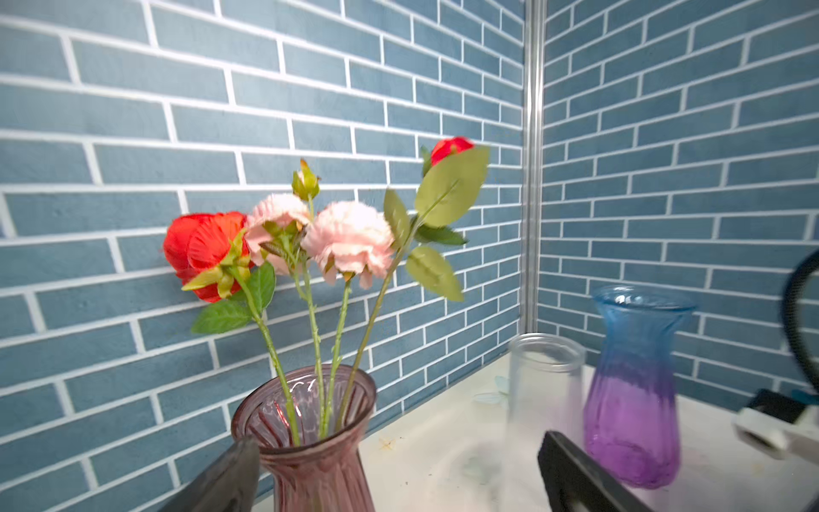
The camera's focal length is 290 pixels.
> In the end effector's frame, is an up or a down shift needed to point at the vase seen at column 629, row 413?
down
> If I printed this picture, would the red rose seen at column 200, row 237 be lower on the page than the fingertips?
nope
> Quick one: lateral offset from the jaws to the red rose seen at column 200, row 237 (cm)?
17.9 centimeters to the left
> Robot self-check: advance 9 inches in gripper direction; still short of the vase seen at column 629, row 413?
nope
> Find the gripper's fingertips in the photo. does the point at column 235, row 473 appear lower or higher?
lower
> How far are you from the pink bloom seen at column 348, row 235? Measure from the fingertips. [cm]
16.4 centimeters
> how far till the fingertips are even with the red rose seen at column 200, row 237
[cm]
18.2 centimeters
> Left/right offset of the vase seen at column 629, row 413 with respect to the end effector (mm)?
282 millimeters to the right
